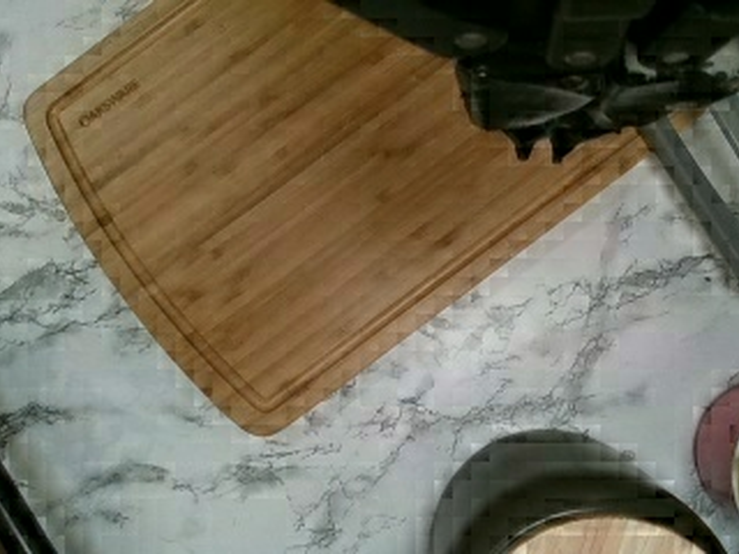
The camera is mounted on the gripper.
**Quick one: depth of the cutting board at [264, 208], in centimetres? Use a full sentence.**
The camera sees the cutting board at [264, 208] at a depth of 49.3 cm.

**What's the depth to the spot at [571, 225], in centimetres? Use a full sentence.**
Looking through the camera, the spot at [571, 225] is about 49.5 cm away.

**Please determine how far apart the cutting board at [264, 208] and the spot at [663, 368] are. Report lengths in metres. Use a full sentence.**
distance from the cutting board at [264, 208] to the spot at [663, 368] is roughly 0.297 m

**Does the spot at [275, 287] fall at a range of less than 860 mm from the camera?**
yes

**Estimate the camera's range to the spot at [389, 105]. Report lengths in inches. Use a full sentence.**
Looking through the camera, the spot at [389, 105] is about 19.3 in away.

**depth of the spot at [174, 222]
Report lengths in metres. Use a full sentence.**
The spot at [174, 222] is at a depth of 0.497 m.

